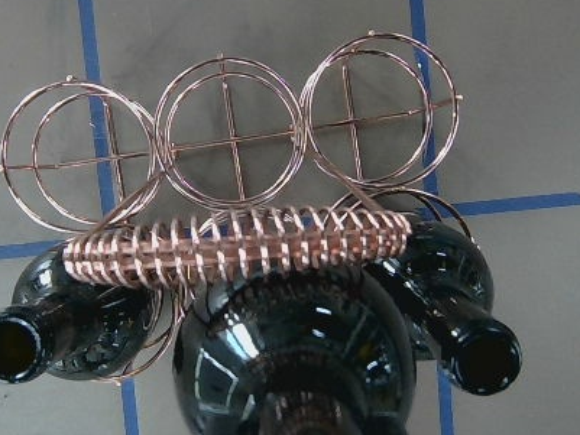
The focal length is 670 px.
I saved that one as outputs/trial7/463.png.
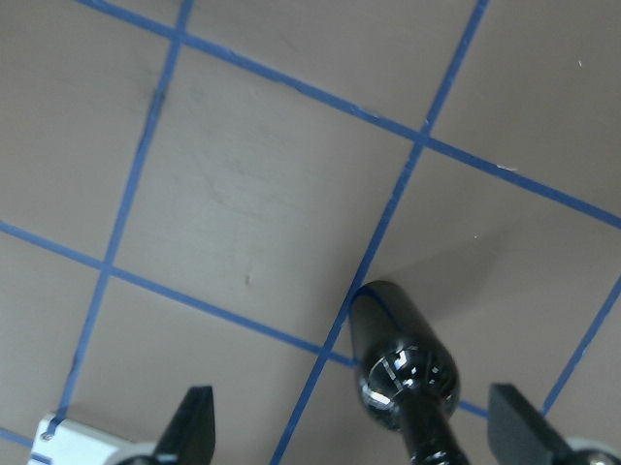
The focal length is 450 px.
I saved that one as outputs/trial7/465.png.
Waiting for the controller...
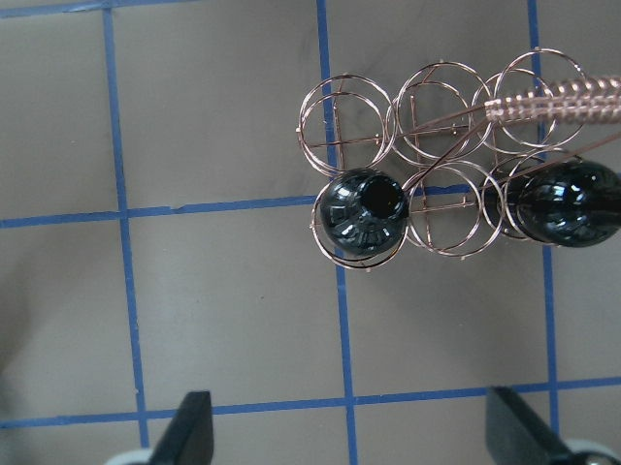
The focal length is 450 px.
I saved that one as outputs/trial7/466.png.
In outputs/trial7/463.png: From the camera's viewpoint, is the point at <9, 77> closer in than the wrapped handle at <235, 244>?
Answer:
no
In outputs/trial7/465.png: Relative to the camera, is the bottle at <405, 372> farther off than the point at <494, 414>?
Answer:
yes
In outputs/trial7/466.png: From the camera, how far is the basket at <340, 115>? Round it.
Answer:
It's 51 cm away.
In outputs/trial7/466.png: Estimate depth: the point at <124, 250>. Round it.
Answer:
Maybe 52 cm.
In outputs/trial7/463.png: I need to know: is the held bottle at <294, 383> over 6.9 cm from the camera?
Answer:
yes
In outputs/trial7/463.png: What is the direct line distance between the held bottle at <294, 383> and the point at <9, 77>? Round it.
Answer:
40 cm
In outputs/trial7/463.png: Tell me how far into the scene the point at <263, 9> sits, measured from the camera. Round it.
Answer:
I'd say 48 cm.
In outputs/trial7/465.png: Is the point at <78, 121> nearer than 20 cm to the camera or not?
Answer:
no
